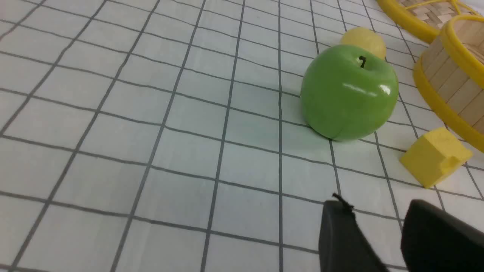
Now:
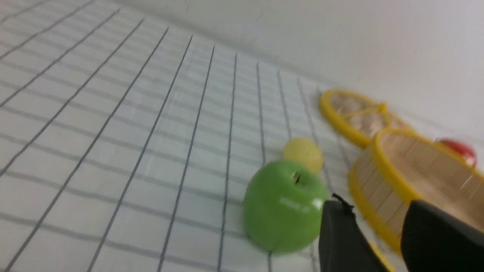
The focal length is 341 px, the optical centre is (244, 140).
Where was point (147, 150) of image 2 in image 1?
[193, 45]
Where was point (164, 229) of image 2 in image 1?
[220, 118]
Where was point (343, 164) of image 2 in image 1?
[406, 58]
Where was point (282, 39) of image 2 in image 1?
out of view
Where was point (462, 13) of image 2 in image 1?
out of view
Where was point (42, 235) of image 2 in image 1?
[104, 119]
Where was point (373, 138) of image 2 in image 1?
[444, 26]
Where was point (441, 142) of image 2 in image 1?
out of view
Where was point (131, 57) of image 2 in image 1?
out of view
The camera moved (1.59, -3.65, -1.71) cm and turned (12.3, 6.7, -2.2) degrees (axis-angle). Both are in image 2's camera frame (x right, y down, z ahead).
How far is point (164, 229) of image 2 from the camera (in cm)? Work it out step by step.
In image 1: (220, 118)
Lens distortion: small
Corrected for the turn = (220, 118) rotated by (-12.3, -6.7, 2.2) degrees = (178, 190)
Parallax in y = 190 − 229 = -39 px
Pixels from centre = 190 − 140 = 50 px
Depth = (focal length × move down − pixels from centre × move ahead) / parallax = (341 × (-3.65) − 50 × (-1.71)) / (-39) = (-1244.65 − (-85.5)) / (-39) = -1159.15 / (-39) = 29.7 cm
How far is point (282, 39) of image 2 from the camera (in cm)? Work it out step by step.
In image 1: out of view, so can't triangulate
Depth ≈ 71.0 cm
